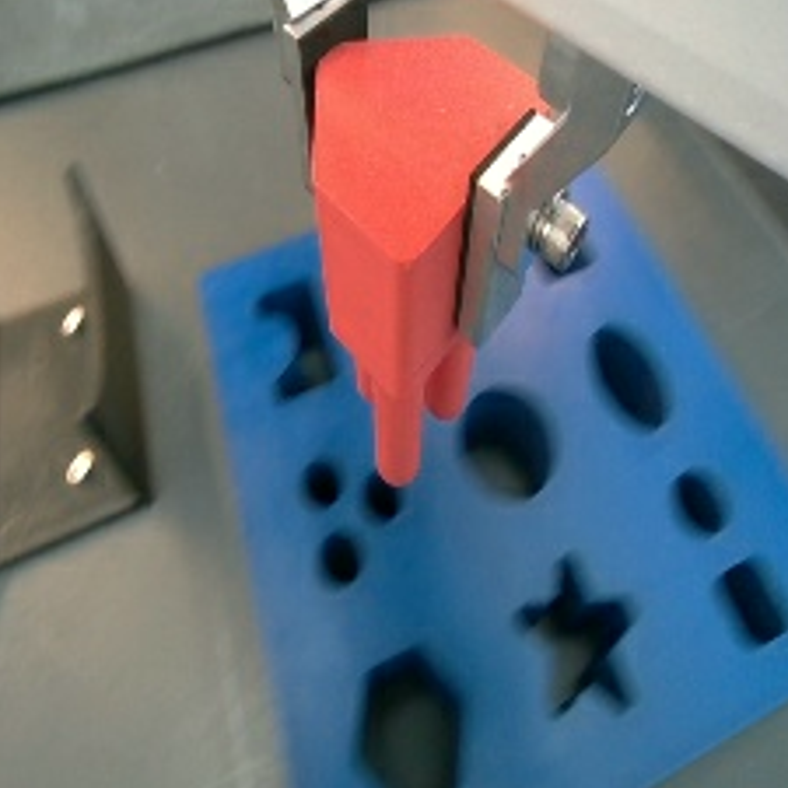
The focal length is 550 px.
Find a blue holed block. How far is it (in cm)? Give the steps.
Location: (593, 579)
Endpoints: (250, 555), (776, 451)
Size in the image = √((776 − 250)² + (555 − 451)²) = 536 px
Actual size ≈ 23.0 cm
Depth = focal length × actual size ÷ size in the image = 550 × 23.0 ÷ 536 = 23.6 cm
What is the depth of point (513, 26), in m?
0.46
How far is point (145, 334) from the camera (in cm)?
33.3
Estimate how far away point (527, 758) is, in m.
0.19
